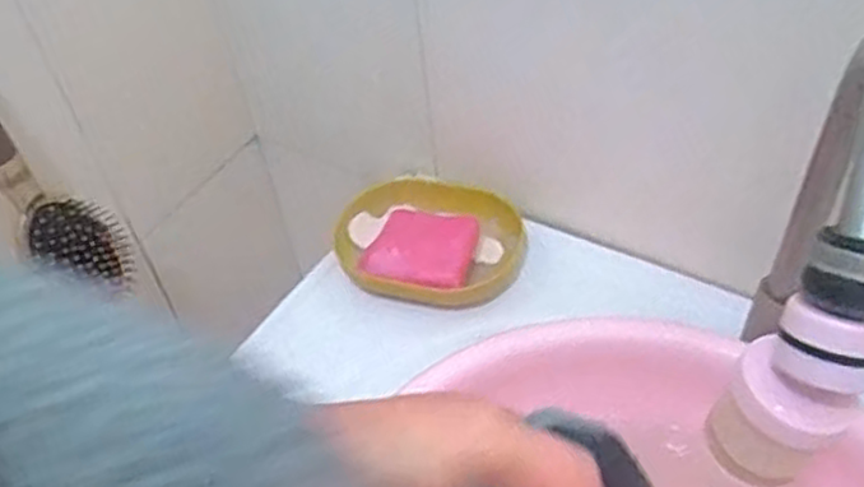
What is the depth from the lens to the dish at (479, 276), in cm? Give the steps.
Edges: (335, 225), (523, 263)
Actual size across the view ≈ 14.0 cm
Size in the image = sqrt((523 - 335)^2 + (263 - 225)^2) = 192 px
Focal length ≈ 860 px
Depth = focal length * actual size / size in the image = 860 * 14.0 / 192 = 62.7 cm
